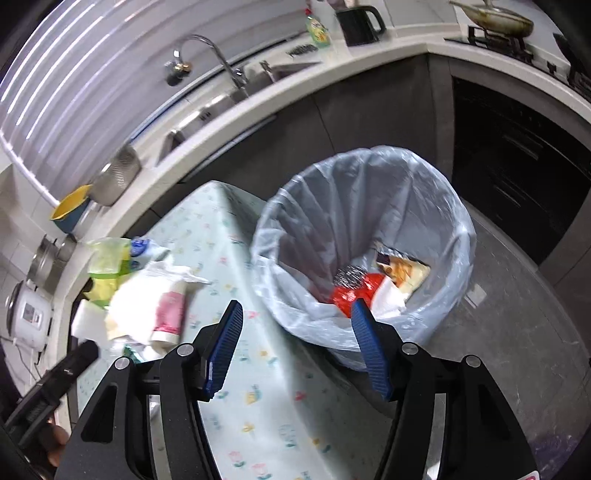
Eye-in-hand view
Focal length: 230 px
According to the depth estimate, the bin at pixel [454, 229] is 19.7 cm from the camera.
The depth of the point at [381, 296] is 37.5 cm.
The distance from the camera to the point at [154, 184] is 45.5 cm.
